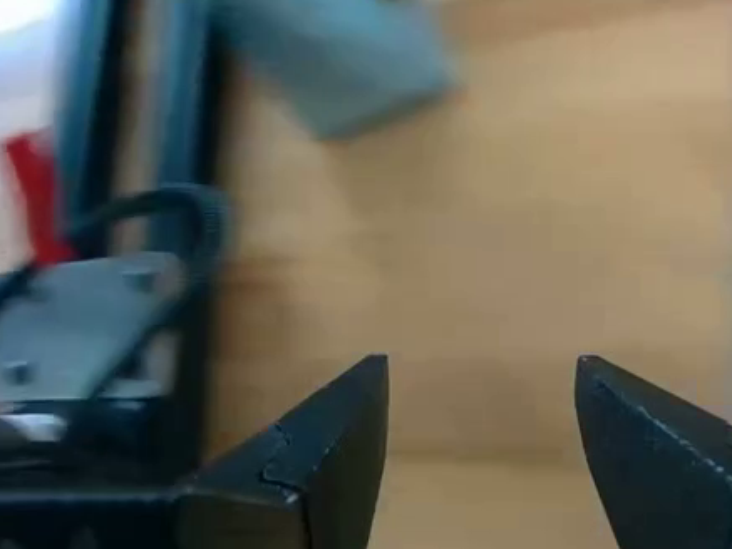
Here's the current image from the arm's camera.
Q: I'd like the distance from the camera to point (293, 171).
1) 0.222 m
2) 0.147 m
A: 1)
Q: Measure the straight-line distance from point (488, 236) to point (597, 271).
1) 0.005 m
2) 0.020 m
3) 0.010 m
4) 0.038 m
A: 4)
Q: Give the depth of point (37, 357) relative to the camera.
1) 0.218 m
2) 0.480 m
A: 1)
Q: Give me the range from the camera to point (605, 57).
1) 0.081 m
2) 0.178 m
3) 0.017 m
4) 0.037 m
A: 2)
Q: What's the camera's distance to point (597, 271)?
1) 0.088 m
2) 0.166 m
3) 0.047 m
A: 2)
